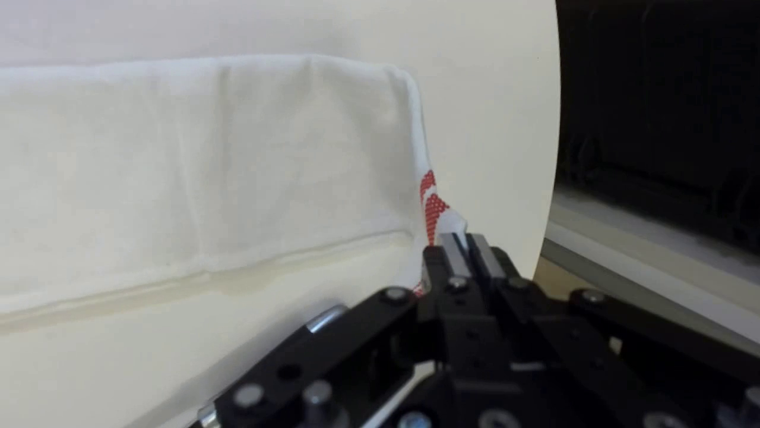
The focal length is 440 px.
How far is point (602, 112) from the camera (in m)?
0.664
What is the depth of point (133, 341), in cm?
28.6
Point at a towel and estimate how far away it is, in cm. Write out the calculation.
Position in the image: (199, 165)
Edges: (222, 57), (233, 268)
Span in the image = √((233 - 222)² + (268 - 57)²) = 211 px
Real span ≈ 13.4 cm
Depth = focal length × real span / span in the image = 440 × 13.4 / 211 = 27.9 cm
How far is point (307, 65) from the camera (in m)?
0.268
